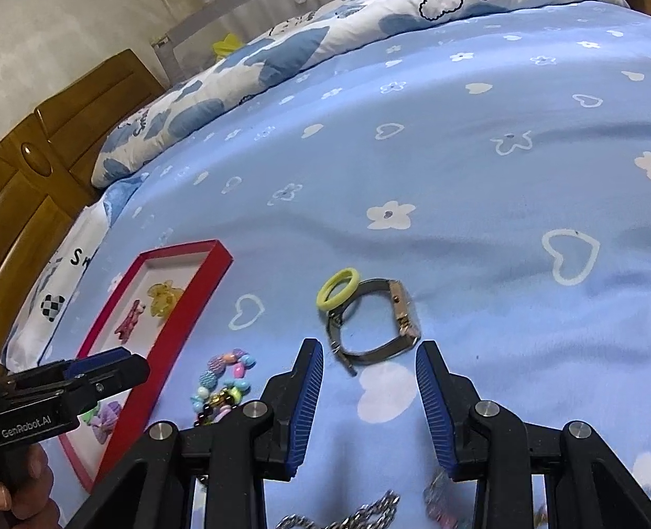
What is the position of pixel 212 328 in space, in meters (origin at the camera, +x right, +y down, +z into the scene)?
(-0.103, 0.057, 0.275)

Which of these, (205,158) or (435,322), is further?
(205,158)

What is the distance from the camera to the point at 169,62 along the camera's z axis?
1.392m

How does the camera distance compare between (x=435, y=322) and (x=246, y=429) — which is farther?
(x=435, y=322)

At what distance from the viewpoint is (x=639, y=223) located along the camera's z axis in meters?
0.137

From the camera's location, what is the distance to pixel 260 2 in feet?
3.751

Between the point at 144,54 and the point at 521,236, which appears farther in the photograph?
the point at 144,54

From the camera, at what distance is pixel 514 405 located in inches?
4.86

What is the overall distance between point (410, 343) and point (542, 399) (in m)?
0.081

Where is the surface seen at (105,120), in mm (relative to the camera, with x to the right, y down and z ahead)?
(-1039, -649, 1123)

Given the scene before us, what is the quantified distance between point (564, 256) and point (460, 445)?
0.510 feet

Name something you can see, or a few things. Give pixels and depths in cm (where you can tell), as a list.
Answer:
- watch (384, 320): 19.7 cm
- yellow ring (338, 291)

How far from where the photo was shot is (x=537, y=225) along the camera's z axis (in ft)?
0.596

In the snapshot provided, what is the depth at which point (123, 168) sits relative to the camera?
1.015m

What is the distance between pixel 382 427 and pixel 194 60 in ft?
6.199

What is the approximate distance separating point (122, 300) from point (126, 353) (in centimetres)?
24.5

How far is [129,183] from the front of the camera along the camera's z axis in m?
0.843

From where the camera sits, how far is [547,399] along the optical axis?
0.116 metres
